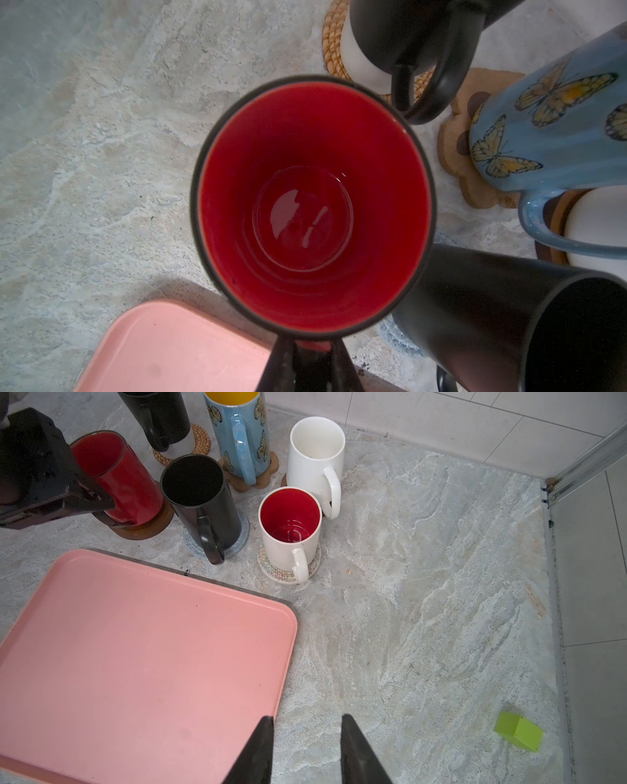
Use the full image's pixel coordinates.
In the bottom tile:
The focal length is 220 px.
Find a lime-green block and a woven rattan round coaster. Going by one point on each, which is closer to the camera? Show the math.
Lime-green block: at (516, 731), depth: about 27.9 cm
Woven rattan round coaster: at (201, 439), depth: about 43.5 cm
Depths: 27.9 < 43.5
Closer to the camera: lime-green block
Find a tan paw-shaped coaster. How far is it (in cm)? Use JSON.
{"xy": [265, 477], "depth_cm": 41.0}
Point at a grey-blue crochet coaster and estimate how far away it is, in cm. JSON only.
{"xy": [242, 534], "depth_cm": 37.3}
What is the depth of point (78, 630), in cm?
31.8
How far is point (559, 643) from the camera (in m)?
0.349
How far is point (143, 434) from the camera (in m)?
0.438
